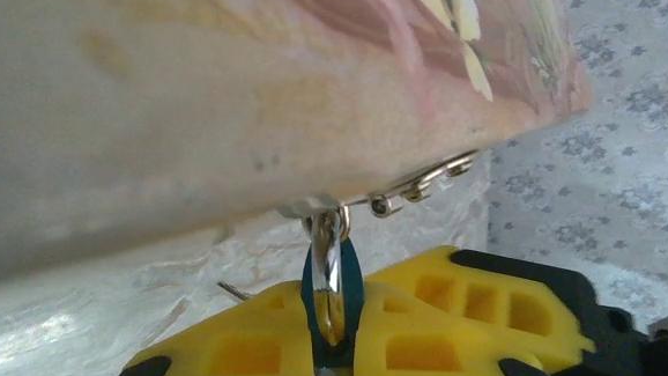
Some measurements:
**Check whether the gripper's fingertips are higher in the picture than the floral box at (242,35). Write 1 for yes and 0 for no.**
0

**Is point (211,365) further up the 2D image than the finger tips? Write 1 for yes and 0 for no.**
0

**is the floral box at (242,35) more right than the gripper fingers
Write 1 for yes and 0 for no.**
0

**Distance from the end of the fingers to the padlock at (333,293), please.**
roughly 2.0 cm

